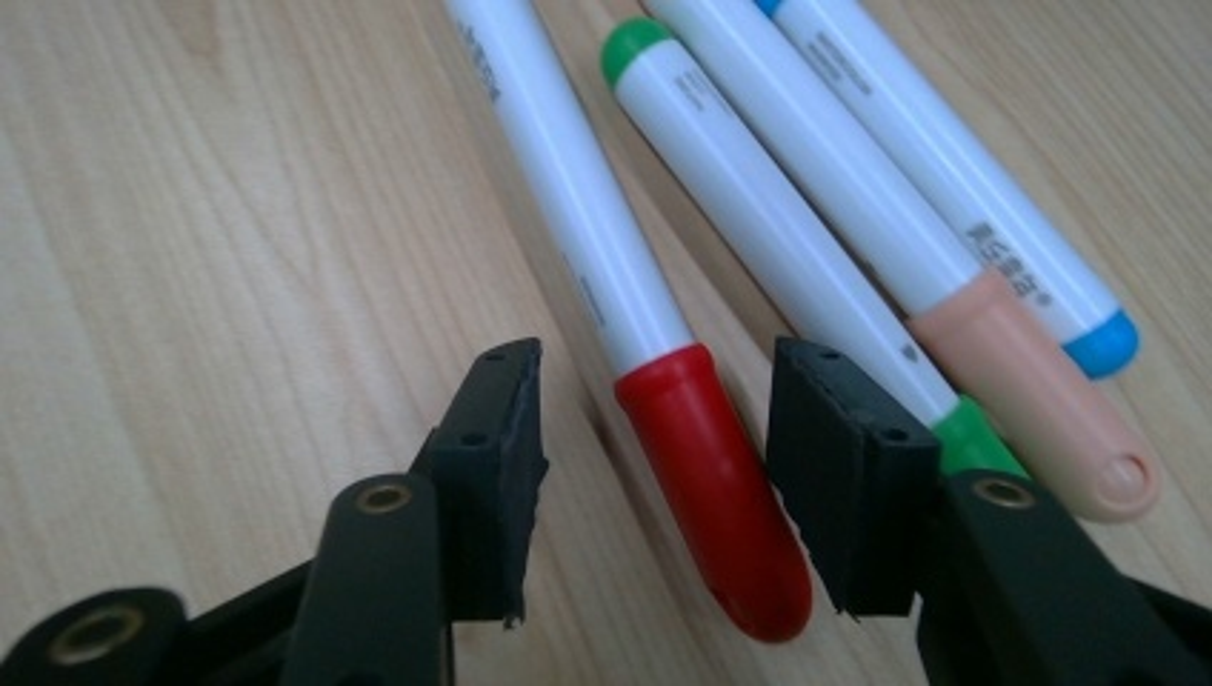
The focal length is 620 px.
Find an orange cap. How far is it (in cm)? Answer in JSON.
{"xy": [990, 347], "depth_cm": 10.8}
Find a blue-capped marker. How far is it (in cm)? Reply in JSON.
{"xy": [973, 192], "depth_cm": 11.1}
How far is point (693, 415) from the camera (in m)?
0.08
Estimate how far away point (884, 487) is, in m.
0.07
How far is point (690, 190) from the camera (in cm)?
11.4
